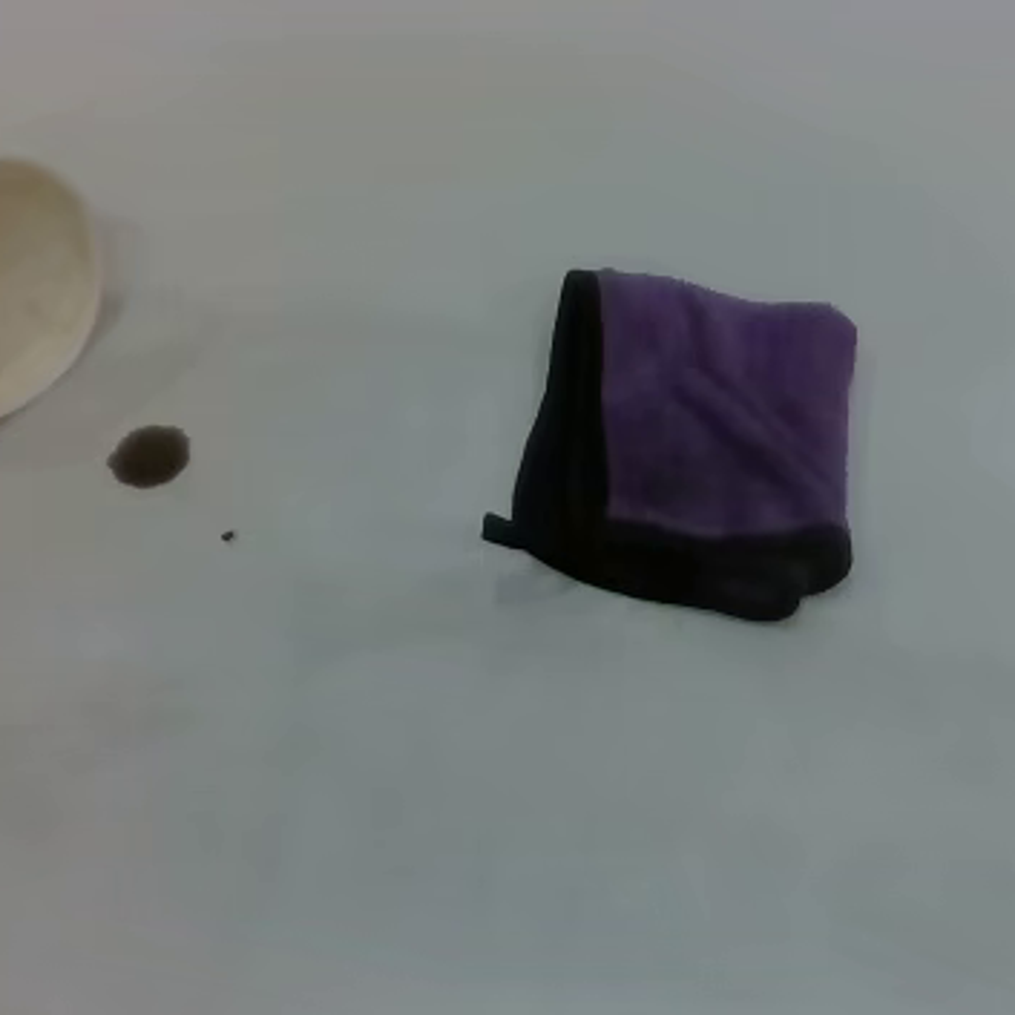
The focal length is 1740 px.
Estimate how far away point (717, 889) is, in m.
0.514
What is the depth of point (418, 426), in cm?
60.4
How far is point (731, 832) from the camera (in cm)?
52.4
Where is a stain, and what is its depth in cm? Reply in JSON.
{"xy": [150, 458], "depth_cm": 59.6}
